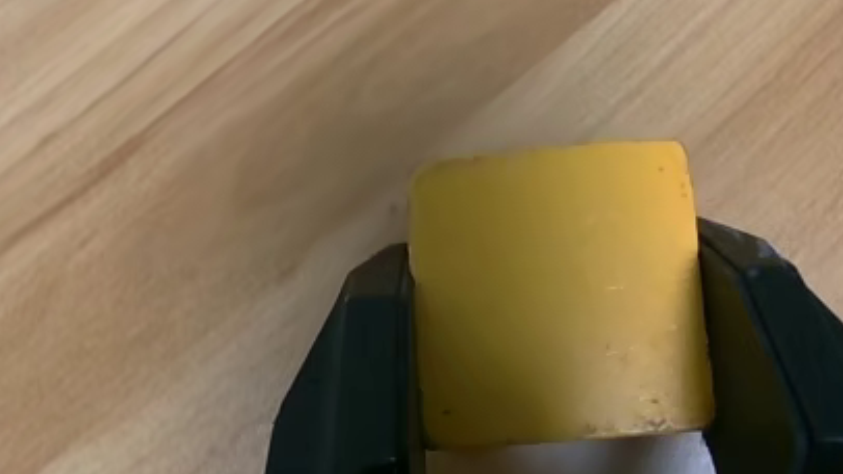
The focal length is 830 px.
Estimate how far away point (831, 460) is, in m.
0.08
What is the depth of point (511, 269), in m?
0.11
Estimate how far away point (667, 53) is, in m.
0.16
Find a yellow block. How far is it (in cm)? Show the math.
Location: (557, 298)
Edges: (543, 151), (570, 439)
Size in the image = sqrt((570 - 543)^2 + (439 - 151)^2) = 289 px
Actual size ≈ 3.9 cm
Depth = focal length * actual size / size in the image = 830 * 3.9 / 289 = 11.2 cm
